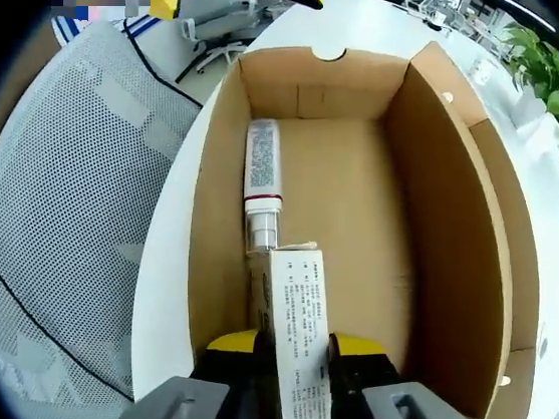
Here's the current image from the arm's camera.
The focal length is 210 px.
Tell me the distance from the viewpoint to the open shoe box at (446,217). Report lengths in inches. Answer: It's 4.7 in away.
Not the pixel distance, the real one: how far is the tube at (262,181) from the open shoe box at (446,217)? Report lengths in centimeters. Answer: About 13.8 cm.
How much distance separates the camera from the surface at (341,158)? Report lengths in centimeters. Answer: That's 18.8 cm.
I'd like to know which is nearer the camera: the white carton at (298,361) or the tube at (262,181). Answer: The white carton is nearer the lens.
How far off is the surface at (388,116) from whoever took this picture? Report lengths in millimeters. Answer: About 187 mm from the camera.
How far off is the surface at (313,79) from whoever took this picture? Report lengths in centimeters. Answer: I'd estimate 16.4 cm.
